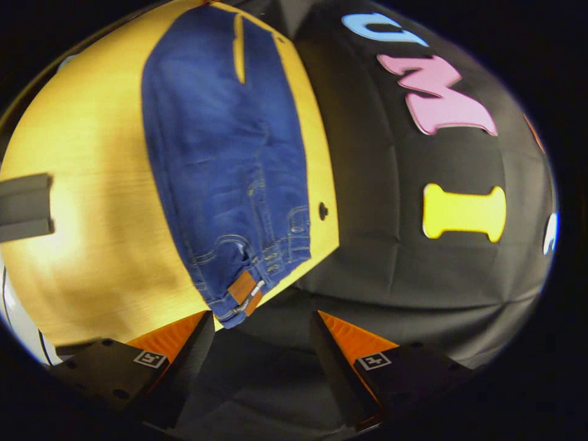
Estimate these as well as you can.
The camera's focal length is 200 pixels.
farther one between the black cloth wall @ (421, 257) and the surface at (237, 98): the black cloth wall @ (421, 257)
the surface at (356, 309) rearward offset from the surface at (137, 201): 46.4 centimeters
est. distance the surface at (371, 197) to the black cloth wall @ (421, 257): 24.9 centimeters
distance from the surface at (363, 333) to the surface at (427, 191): 48.2 centimeters
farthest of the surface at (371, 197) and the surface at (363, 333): the surface at (371, 197)
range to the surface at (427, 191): 42.3 centimeters
